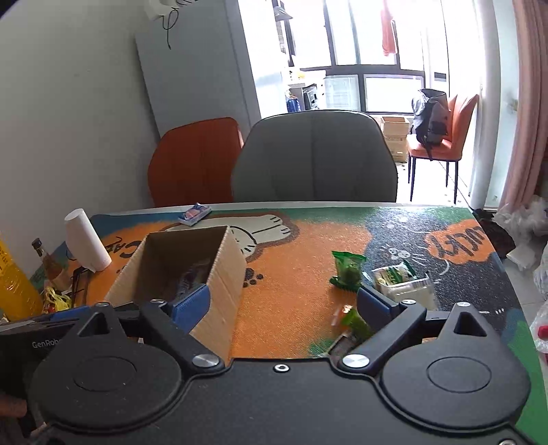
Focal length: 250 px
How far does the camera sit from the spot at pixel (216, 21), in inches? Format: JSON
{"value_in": 28.1}
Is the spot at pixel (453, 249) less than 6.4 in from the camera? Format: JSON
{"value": false}
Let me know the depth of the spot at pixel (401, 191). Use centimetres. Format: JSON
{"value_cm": 194.9}
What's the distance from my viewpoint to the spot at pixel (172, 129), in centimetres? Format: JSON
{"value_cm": 97.6}
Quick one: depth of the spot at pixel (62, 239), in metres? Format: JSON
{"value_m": 0.650}
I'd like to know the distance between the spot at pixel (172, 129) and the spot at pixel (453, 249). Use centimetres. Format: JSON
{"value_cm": 108.4}
